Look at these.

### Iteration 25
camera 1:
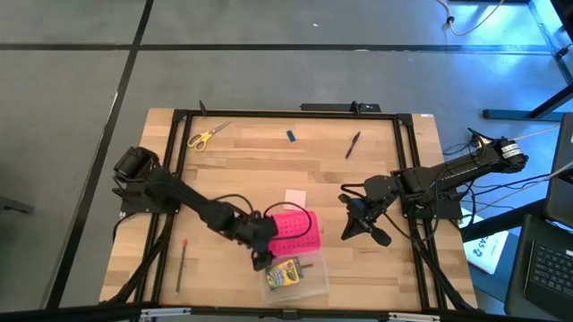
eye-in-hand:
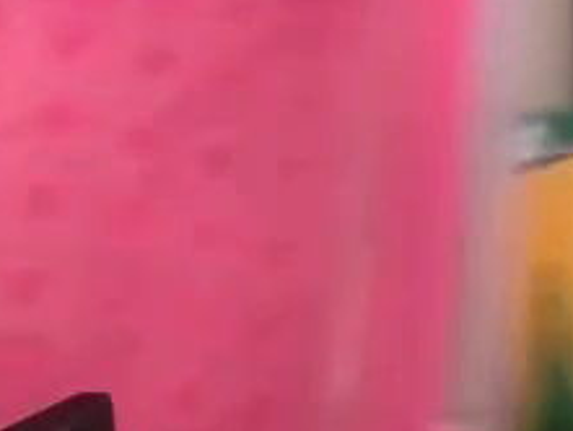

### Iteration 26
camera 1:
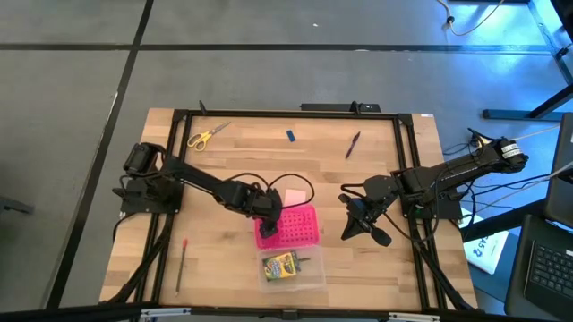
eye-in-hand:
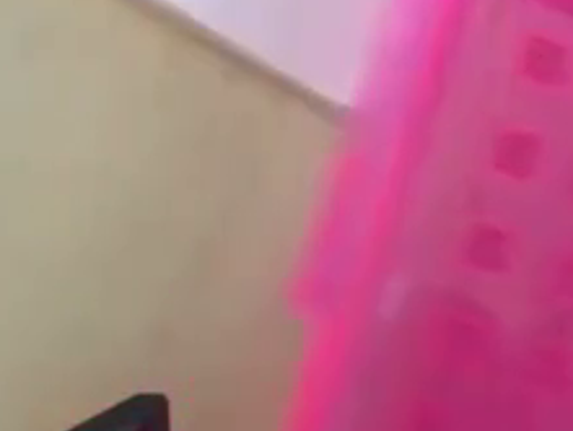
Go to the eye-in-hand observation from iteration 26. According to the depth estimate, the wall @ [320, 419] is 5.6 in from the camera.
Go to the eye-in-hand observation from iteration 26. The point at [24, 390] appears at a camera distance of 5.7 in.
